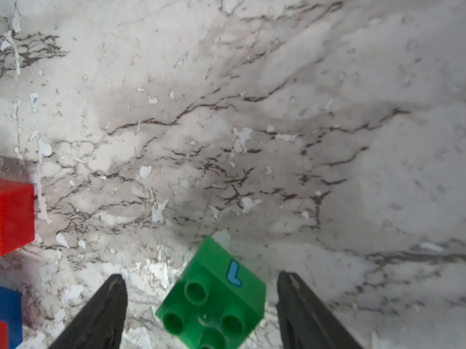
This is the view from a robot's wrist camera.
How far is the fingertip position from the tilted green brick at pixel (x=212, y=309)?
From the end effector fingertips to the tilted green brick at pixel (x=212, y=309) it is 1 centimeter.
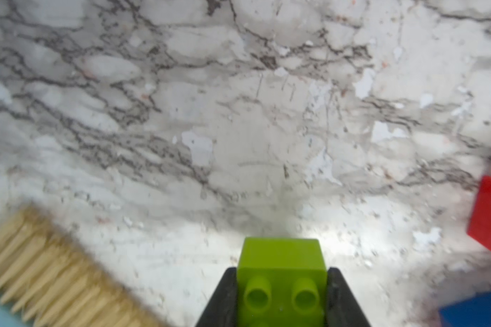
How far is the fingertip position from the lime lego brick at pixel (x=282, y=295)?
From the end effector fingertips to the lime lego brick at pixel (x=282, y=295) it is 2 centimeters.
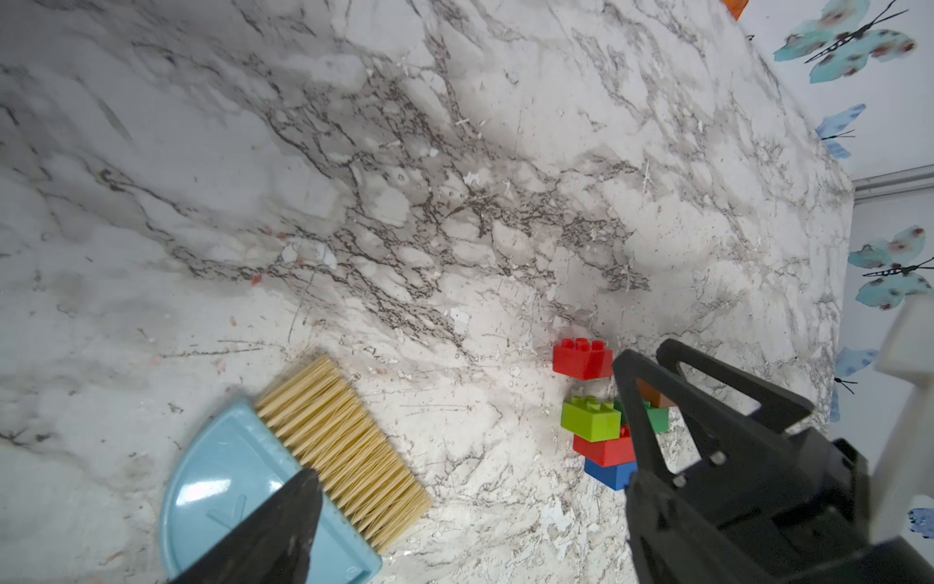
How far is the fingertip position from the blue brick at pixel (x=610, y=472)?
From the end effector fingertips to the blue brick at pixel (x=610, y=472) it is 21 centimeters.
